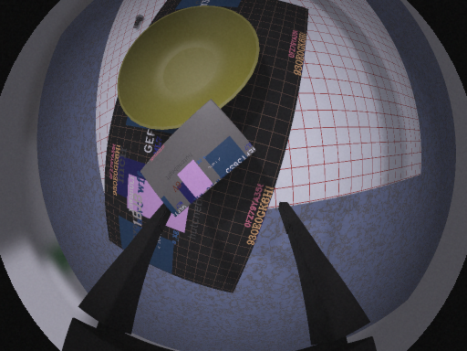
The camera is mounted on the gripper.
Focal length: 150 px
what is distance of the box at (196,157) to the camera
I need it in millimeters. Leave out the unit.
104
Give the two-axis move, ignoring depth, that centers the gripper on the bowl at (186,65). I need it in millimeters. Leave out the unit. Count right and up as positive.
-57, +139
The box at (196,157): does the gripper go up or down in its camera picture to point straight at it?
up
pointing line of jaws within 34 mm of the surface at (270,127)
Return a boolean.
false
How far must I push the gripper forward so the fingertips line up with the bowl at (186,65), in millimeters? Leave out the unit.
112
